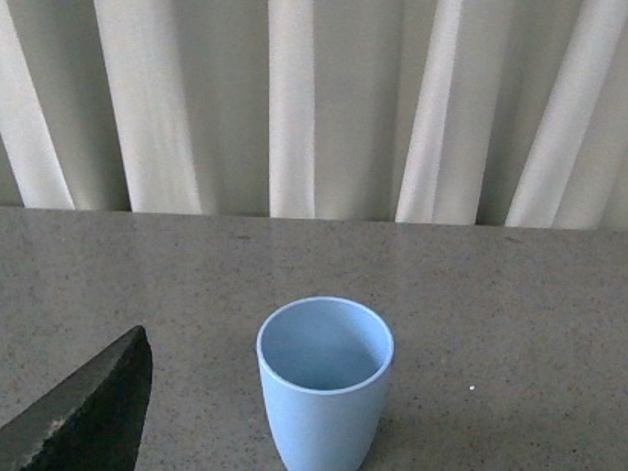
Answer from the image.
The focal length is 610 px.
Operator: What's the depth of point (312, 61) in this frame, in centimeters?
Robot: 53.4
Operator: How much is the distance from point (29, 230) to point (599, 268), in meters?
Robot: 0.574
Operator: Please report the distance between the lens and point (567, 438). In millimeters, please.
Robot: 413
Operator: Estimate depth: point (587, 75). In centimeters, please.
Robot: 52.2
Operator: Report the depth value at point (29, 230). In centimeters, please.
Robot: 63.2
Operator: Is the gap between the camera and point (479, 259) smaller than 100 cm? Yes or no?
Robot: Yes
